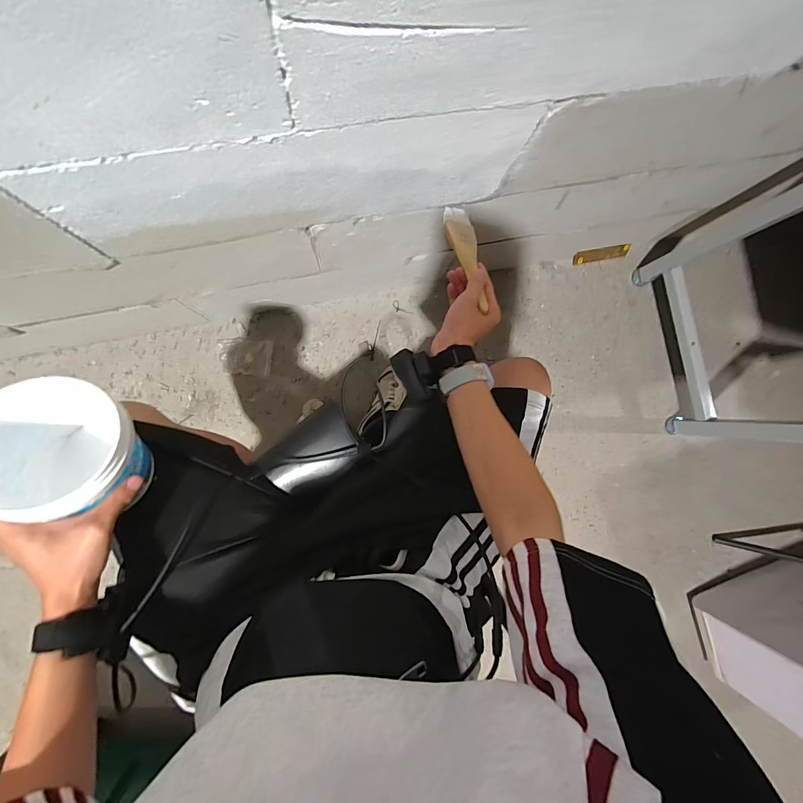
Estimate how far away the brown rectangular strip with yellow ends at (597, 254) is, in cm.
114.6
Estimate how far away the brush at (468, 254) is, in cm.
53.7
